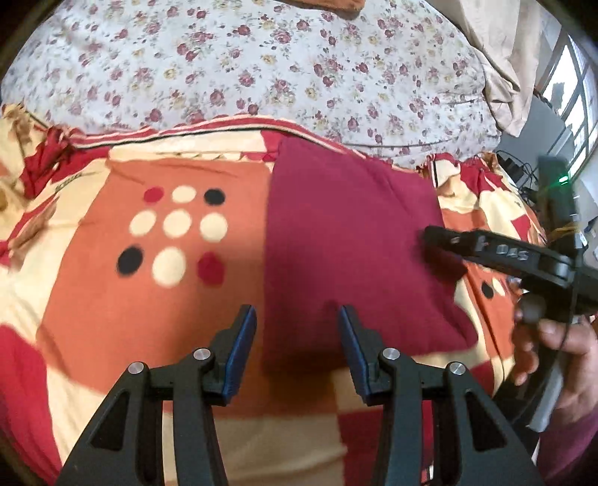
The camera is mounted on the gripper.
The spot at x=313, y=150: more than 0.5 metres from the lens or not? no
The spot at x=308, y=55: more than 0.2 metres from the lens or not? yes
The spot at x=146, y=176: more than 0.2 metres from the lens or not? yes
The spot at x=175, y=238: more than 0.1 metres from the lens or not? yes
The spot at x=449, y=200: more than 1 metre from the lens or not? no
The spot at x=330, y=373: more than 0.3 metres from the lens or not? no
